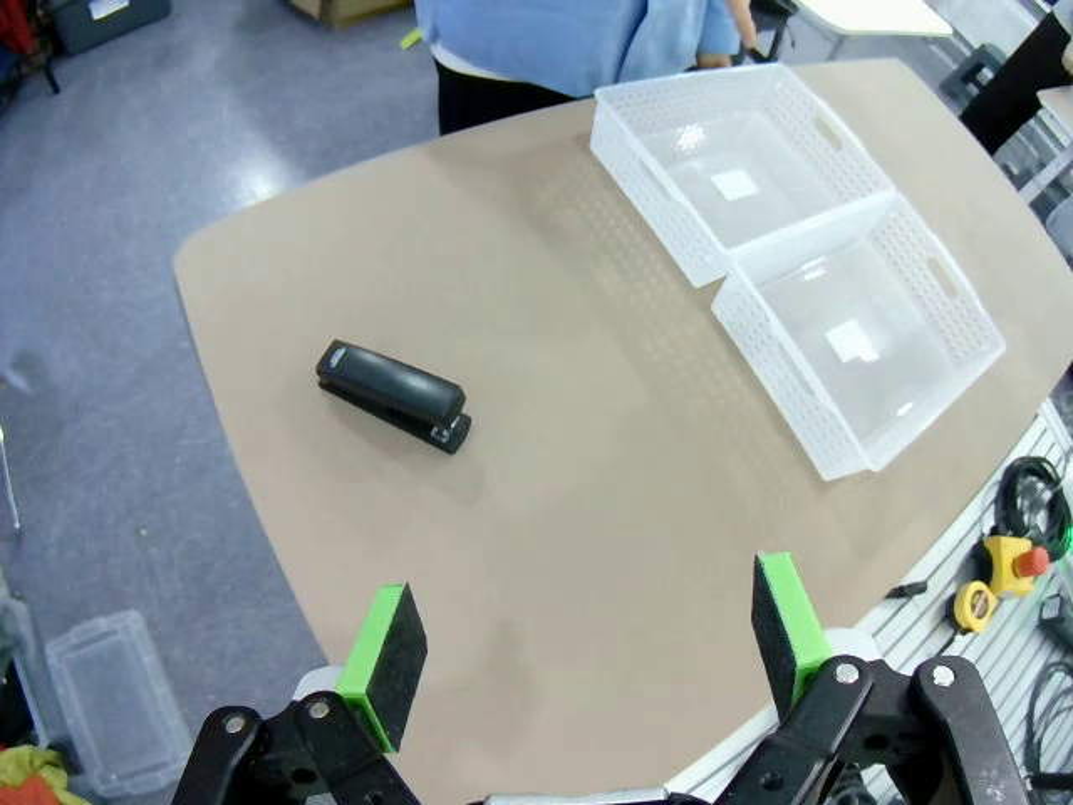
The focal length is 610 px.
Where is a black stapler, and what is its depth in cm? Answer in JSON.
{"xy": [423, 403], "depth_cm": 40.4}
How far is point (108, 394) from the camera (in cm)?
131.3
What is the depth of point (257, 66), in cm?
177.9
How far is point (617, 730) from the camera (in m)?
0.40
